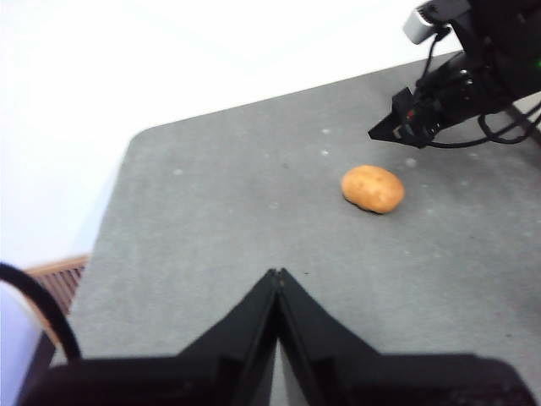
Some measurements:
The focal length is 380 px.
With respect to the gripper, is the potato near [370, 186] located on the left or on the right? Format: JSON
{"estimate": "right"}
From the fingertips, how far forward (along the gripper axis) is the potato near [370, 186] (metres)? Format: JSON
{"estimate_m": 0.399}
